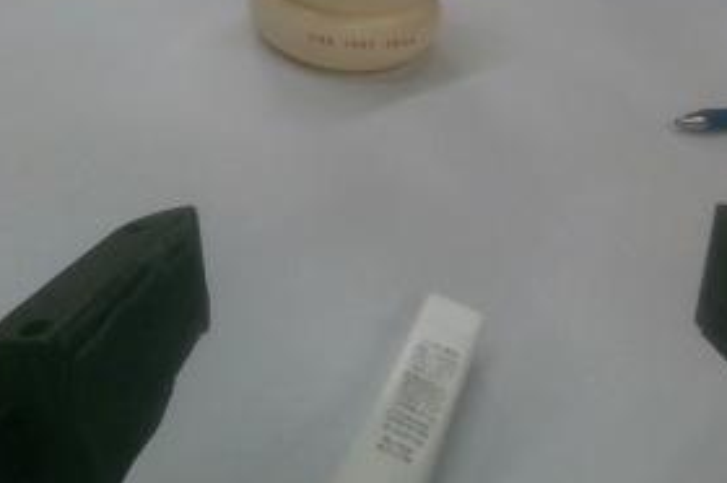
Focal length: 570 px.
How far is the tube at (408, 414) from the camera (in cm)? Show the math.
True span ≈ 2.0 cm
Opposite edges: (378, 398), (444, 433)
Span in pixels = sqrt((444 - 378)^2 + (433 - 398)^2) = 75 px
Distance = focal length * true span / span in pixels = 570 * 2.0 / 75 = 15.2 cm
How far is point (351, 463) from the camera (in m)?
0.144
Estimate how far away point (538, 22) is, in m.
0.369
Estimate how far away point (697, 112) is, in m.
0.294
